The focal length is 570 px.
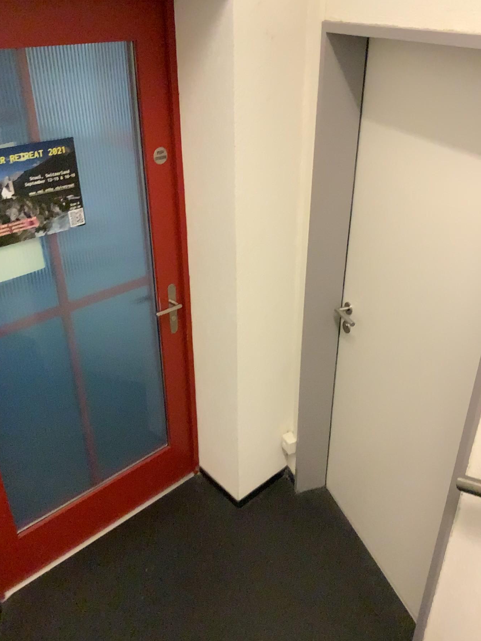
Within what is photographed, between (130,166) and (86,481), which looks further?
(86,481)

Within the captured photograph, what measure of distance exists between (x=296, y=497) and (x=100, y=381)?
1109mm

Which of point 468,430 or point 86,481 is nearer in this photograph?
point 468,430

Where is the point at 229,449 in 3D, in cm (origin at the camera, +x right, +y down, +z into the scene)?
(-5, 57, 254)

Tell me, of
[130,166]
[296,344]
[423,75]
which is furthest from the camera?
[296,344]

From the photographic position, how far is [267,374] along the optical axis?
2.50 meters

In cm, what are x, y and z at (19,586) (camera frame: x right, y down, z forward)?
(-89, 107, 232)

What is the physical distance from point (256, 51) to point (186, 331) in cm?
112

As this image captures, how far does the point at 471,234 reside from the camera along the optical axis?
1529mm

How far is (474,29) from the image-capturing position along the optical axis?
3.99 ft

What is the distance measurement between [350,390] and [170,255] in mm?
924

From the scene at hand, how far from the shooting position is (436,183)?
163 centimetres

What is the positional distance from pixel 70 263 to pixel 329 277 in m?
0.97

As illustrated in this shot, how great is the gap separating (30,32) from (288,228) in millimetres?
1085

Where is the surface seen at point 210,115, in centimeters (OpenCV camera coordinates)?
(-10, -68, 189)

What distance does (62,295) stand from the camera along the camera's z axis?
80.3 inches

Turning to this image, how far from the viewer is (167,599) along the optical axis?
2.28 metres

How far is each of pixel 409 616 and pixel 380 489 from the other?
452mm

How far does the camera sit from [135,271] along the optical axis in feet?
7.30

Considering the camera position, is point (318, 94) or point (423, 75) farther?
point (318, 94)

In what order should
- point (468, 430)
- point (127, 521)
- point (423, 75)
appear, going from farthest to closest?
point (127, 521) → point (423, 75) → point (468, 430)

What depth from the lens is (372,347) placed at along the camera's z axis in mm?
2146

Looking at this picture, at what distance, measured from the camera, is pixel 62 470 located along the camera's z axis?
2371 mm
